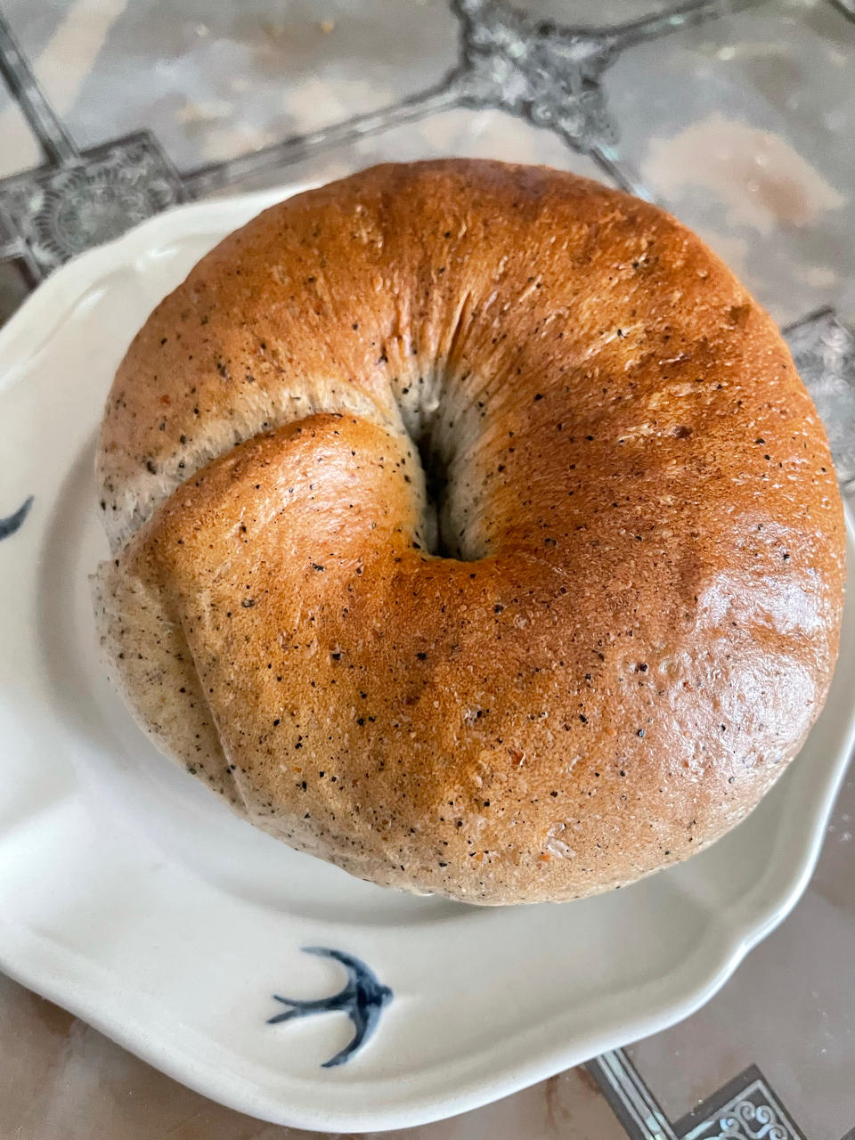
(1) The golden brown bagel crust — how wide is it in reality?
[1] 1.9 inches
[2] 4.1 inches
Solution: 2
